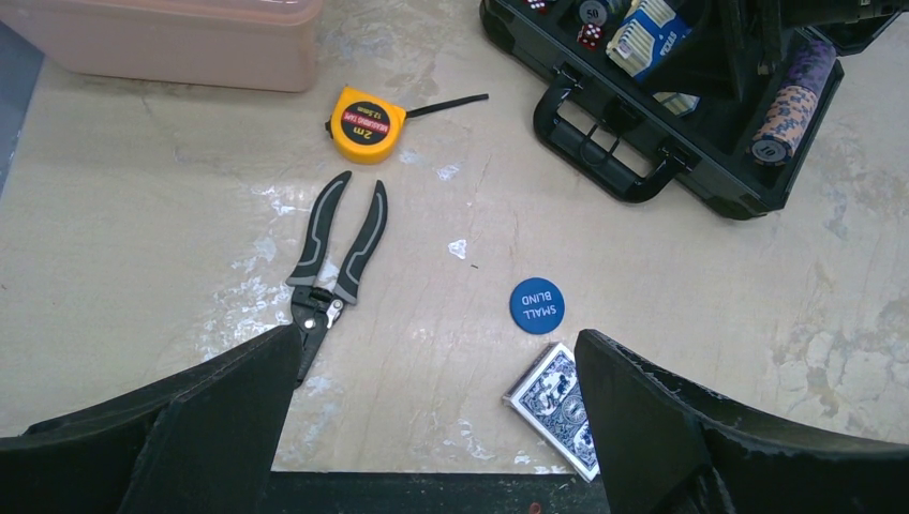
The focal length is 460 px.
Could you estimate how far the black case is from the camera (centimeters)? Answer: Around 41 cm.
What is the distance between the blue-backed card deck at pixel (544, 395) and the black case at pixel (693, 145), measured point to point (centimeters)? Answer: Looks like 26 cm.
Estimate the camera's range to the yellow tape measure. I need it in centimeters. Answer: It's about 38 cm away.
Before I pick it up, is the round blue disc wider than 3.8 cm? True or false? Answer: true
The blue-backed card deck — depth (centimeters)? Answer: It's 37 cm away.
